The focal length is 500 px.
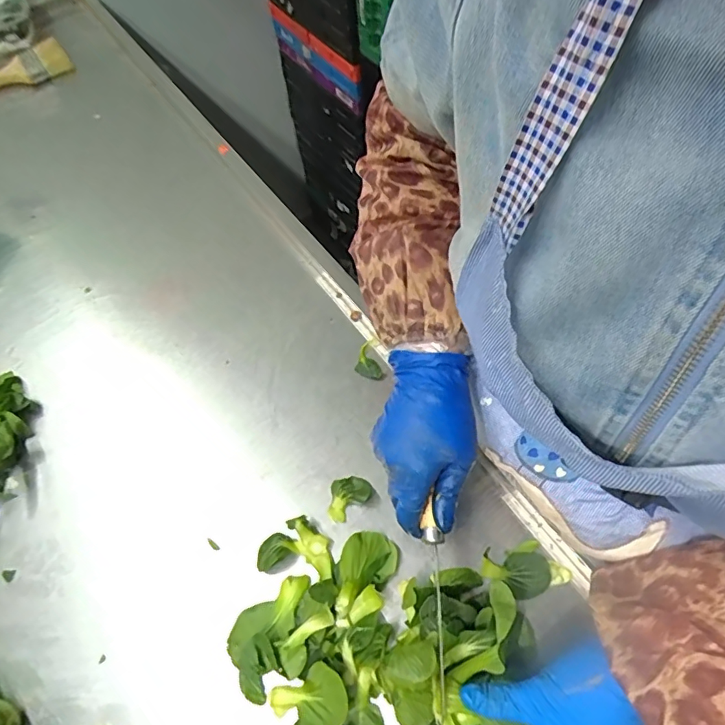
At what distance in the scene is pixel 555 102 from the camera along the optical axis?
7.41 inches

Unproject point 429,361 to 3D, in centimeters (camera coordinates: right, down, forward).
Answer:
(4.9, -0.1, 36.1)

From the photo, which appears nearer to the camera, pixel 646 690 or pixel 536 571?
pixel 646 690

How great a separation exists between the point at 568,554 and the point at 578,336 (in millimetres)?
271

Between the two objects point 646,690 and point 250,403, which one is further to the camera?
point 250,403

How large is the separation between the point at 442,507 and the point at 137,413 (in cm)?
34.1

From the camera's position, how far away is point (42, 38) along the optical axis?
887mm

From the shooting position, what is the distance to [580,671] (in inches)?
11.87

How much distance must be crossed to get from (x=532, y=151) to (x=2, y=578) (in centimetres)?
52.3

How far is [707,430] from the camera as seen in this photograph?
0.620 ft

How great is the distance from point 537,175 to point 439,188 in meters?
0.195

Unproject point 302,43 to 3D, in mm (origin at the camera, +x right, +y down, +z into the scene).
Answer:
(-144, -768, 1232)

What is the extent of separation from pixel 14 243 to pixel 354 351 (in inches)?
23.32

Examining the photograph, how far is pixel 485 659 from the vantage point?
0.341m

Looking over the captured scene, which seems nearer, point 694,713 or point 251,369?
point 694,713

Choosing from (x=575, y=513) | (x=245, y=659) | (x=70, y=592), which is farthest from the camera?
(x=70, y=592)

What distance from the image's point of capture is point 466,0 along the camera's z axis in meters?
0.220

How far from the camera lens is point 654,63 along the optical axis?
0.542 feet

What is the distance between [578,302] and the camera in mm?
206

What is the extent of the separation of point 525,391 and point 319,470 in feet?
0.941

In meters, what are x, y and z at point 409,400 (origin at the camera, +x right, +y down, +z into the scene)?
(0.034, 0.028, 0.365)

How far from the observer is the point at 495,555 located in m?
0.414

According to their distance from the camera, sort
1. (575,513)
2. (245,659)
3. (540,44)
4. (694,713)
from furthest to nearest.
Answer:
(245,659)
(575,513)
(694,713)
(540,44)
